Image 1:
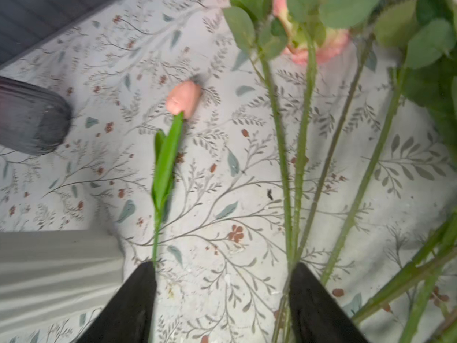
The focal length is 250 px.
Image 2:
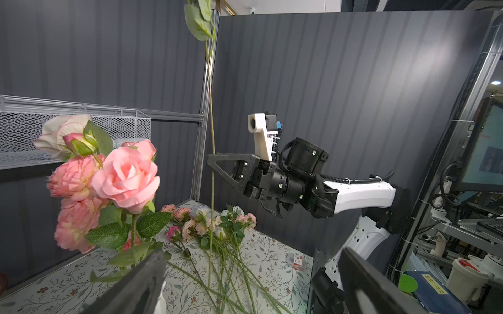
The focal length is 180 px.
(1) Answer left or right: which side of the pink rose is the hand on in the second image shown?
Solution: Right.
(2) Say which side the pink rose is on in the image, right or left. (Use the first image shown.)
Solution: Right.
